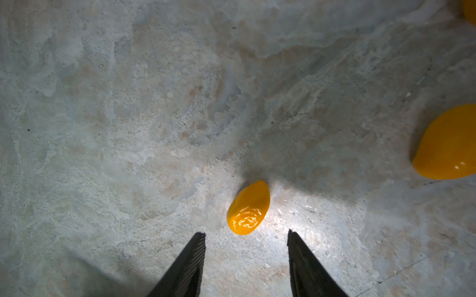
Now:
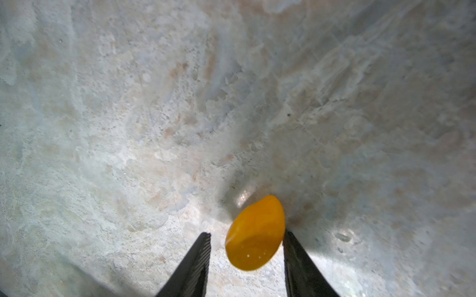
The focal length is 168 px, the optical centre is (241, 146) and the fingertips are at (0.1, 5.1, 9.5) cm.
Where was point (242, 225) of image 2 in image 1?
[238, 204]
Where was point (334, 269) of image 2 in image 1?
[307, 236]
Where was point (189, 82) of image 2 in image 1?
[203, 99]
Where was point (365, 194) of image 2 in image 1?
[323, 177]
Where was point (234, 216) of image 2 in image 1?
[232, 199]
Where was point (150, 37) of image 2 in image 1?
[175, 67]
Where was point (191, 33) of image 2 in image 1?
[206, 66]
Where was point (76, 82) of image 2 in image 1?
[111, 96]
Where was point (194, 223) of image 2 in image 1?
[200, 208]
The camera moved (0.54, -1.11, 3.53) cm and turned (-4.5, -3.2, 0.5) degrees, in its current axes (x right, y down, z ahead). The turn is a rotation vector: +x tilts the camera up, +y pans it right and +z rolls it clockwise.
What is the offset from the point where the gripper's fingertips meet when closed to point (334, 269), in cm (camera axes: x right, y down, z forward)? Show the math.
Match in image 1: (307, 236)
Lens distortion: small
Corrected for the turn = (307, 236) rotated by (4.5, 3.2, -0.5) degrees = (316, 221)
Shift in y = 221 - 269 = -48 px
Pixels from centre = 221 - 146 = 75 px
Depth = (focal length · move down - pixels from centre · move ahead) / shift = (168 · (-1.11) - 75 · 3.53) / (-48) = (-186.48 - 264.75) / (-48) = -451.23 / (-48) = 9.4 cm
Right of the camera ≈ 5.2 cm
Down from the camera ≈ 6.5 cm
From the fingertips = (right, down, depth) - fingertips = (5.2, 6.5, 9.4) - (0.1, 5.1, 9.5) = (5.1, 1.4, -0.1) cm
Between the fingers? no
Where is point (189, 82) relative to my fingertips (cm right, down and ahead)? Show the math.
Match in image 1: (203, 99)
Lens distortion: small
Corrected for the turn = (203, 99) rotated by (4.5, 3.2, -0.5) degrees = (211, 85)
Shift in x = 211 - 189 = 22 px
Pixels from centre = 211 - 241 = -30 px
Depth = (focal length · move right - pixels from centre · move ahead) / shift = (168 · 0.54 - (-30) · 3.53) / 22 = (90.72 - (-105.9)) / 22 = 196.62 / 22 = 8.9 cm
Right of the camera ≈ -2.8 cm
Down from the camera ≈ -3.2 cm
From the fingertips = (right, down, depth) - fingertips = (-2.8, -3.2, 8.9) - (0.1, 5.1, 9.5) = (-2.9, -8.3, -0.6) cm
Between the fingers? no
